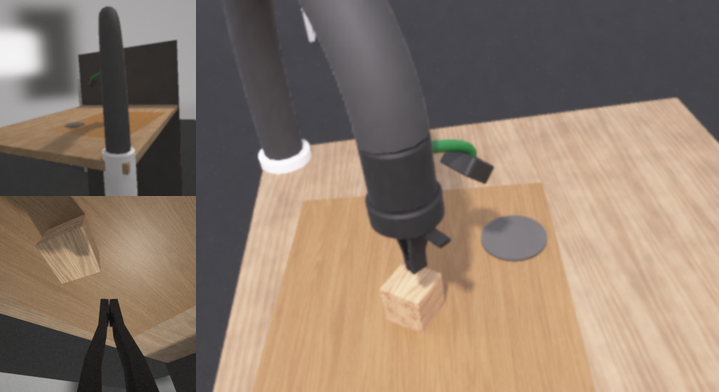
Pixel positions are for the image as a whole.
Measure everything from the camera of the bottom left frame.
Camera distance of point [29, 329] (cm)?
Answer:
203.7
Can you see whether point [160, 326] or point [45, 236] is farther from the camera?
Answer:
point [160, 326]
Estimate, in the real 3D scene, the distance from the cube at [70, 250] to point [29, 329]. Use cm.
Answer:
226.2
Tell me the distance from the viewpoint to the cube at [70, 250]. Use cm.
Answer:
14.1
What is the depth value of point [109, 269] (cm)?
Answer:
22.4
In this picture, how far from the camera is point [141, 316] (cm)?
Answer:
32.0
